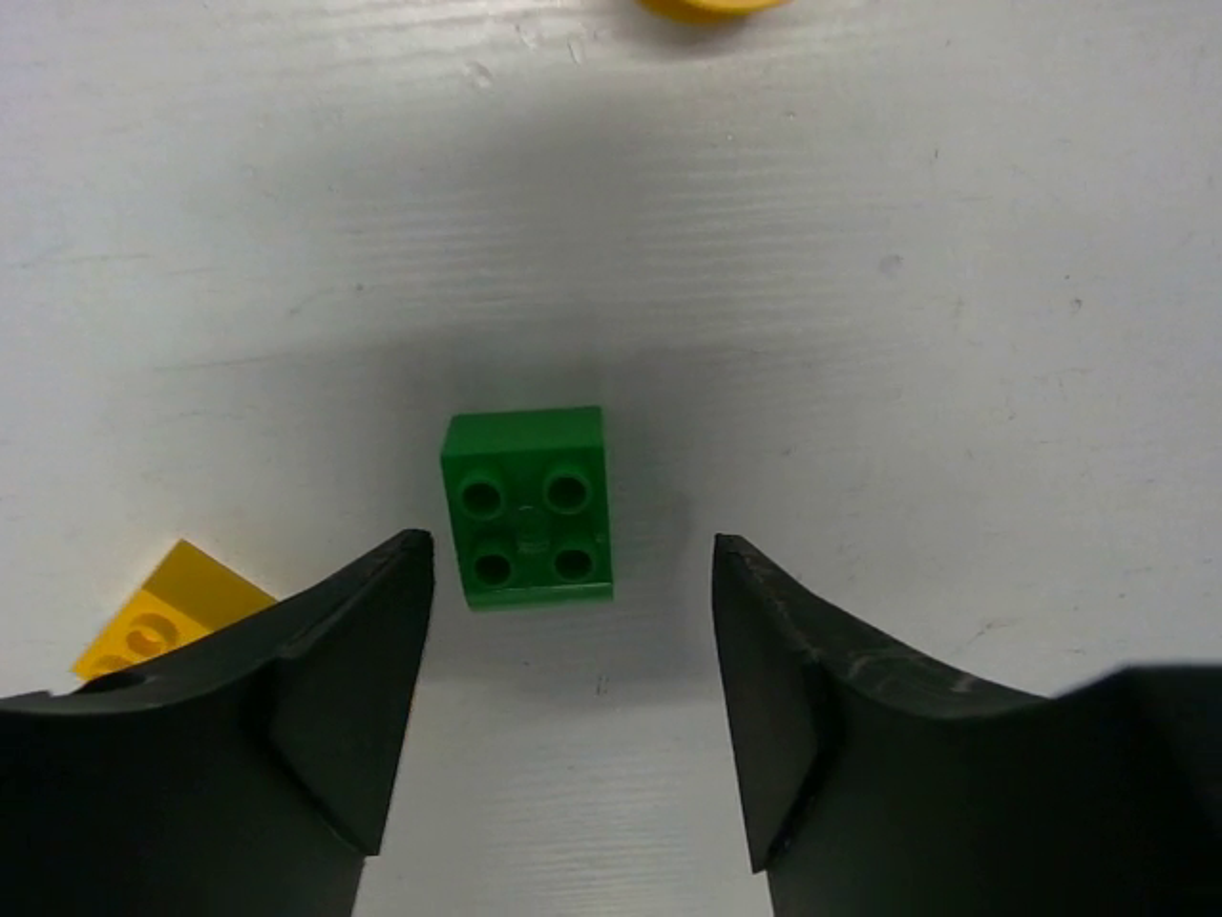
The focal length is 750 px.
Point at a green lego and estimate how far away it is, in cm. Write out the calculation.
Pixel: (524, 472)
Endpoints: (520, 413), (533, 603)
Size in pixels = √((533 - 520)² + (603 - 413)²) = 190 px
Actual size ≈ 3.9 cm
Distance = focal length · actual size / size in pixels = 750 · 3.9 / 190 = 15.4 cm
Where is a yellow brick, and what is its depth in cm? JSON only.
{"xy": [193, 597], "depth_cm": 16.3}
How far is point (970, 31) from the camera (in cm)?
12.9
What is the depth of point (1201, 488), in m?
0.173
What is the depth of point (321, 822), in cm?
9.1
